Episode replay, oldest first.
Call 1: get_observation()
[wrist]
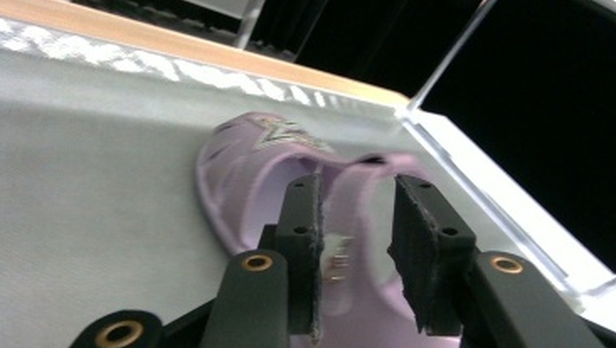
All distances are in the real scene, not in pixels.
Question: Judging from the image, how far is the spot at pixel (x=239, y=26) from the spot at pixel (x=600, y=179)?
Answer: around 1461 mm

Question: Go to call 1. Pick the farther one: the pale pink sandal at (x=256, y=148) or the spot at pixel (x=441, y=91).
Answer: the spot at pixel (x=441, y=91)

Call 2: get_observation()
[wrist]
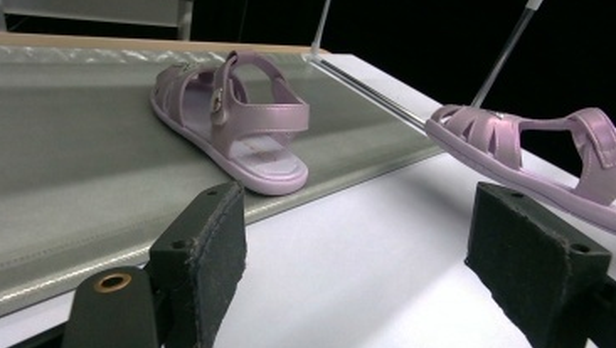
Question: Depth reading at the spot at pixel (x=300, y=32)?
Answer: around 1581 mm

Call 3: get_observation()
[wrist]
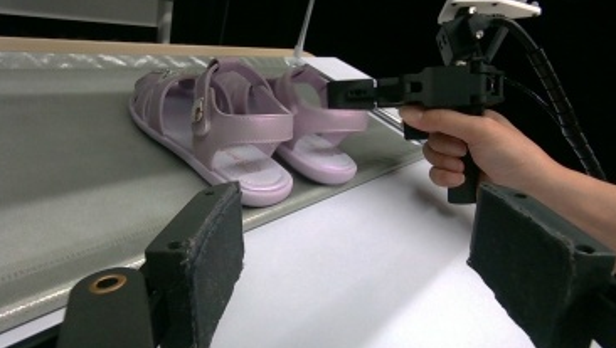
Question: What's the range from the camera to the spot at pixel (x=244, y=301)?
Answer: around 195 mm

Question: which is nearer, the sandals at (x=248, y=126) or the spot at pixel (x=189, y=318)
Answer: the spot at pixel (x=189, y=318)

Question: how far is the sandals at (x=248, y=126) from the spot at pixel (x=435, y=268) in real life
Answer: around 164 mm

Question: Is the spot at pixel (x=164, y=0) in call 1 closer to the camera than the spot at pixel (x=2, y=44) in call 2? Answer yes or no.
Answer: no

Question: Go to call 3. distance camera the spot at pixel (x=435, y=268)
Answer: around 259 mm

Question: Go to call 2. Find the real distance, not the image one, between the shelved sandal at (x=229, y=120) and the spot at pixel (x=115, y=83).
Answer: around 161 mm

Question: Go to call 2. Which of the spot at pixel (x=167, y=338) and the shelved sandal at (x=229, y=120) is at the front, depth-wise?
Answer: the spot at pixel (x=167, y=338)

